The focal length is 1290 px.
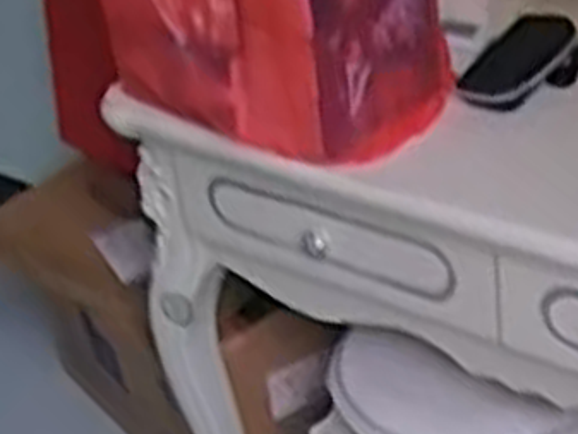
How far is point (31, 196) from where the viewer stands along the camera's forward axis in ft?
6.060

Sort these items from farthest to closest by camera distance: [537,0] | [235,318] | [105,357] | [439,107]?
[105,357]
[235,318]
[537,0]
[439,107]

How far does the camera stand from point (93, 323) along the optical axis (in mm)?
1881

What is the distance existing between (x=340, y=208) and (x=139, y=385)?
79.6cm

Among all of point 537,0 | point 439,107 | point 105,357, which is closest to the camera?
point 439,107

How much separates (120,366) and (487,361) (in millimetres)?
787

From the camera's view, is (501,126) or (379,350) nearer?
(501,126)

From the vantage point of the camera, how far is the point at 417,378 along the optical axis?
1.415 m

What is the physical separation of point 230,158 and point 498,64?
28.7cm

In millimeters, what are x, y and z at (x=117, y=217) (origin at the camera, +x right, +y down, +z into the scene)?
(-240, -1, 1833)

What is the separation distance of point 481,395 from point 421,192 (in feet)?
0.896

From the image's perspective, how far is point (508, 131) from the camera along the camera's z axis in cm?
123.4

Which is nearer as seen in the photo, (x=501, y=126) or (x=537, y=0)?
(x=501, y=126)

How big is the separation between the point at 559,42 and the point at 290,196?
0.314 m

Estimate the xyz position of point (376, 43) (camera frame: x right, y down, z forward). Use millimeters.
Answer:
(82, -162, 1200)

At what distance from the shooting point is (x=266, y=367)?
1.715 m

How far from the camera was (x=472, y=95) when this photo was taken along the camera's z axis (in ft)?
4.162

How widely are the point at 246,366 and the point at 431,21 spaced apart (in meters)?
0.626

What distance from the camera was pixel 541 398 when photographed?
1.300 meters

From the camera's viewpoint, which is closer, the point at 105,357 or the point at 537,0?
the point at 537,0

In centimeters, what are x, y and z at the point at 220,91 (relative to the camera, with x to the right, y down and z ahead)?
(-6.6, -12.1, 124.5)

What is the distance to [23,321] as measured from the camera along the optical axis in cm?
215.2

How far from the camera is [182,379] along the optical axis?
5.228 ft
